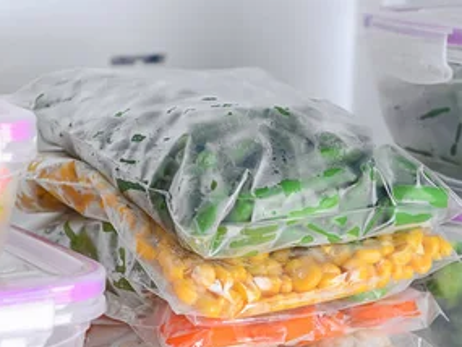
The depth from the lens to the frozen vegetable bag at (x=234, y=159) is one hundred one centimetres.
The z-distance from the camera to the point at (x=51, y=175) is one hundred eight centimetres.
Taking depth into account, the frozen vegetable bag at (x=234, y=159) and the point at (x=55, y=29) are twenty-one centimetres apart.
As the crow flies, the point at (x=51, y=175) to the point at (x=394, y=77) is nineteen centimetres.
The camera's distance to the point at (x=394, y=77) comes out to one hundred fifteen centimetres.
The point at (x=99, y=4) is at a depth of one hundred eighteen centimetres.
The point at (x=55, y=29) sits one hundred eighteen centimetres from the camera.
